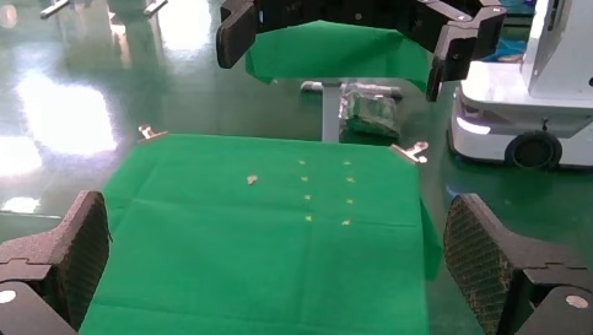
camera-nearest of point (467, 157) and point (149, 243) ... Point (149, 243).
nearest to cam (point (160, 243)|point (158, 96)) ... Point (160, 243).
point (111, 30) camera distance ... 12.0ft.
more remote of point (248, 93) and point (393, 166) ... Point (248, 93).
est. distance point (248, 93) to point (158, 96) ... 1.6ft.
estimated 3D distance, point (149, 243) to point (393, 166) ... 1.6ft.
